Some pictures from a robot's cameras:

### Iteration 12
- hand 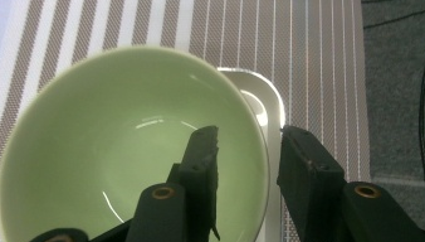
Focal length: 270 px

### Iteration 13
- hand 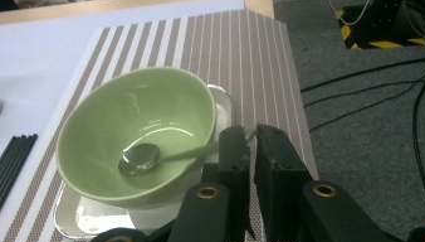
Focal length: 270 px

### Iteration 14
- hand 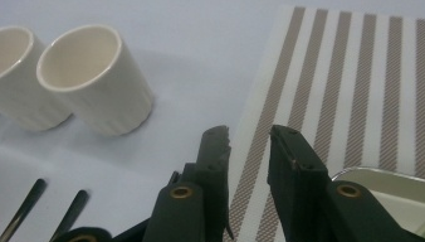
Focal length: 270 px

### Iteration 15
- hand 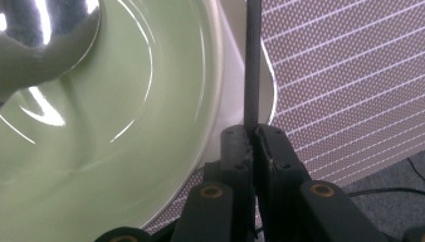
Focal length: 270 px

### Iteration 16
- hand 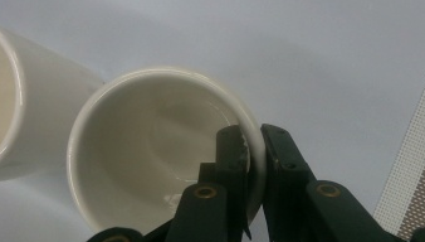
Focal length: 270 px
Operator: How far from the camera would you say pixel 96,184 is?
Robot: 4.3 in
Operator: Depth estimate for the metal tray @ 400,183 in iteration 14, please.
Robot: 6.5 in
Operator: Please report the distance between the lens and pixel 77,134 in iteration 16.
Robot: 3.8 in
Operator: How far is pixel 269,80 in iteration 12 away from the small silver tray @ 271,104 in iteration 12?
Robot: 0.8 in
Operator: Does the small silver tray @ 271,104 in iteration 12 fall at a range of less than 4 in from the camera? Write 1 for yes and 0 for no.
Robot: 0
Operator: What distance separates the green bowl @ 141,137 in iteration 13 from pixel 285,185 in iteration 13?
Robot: 8.4 in
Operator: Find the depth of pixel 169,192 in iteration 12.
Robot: 2.8 in
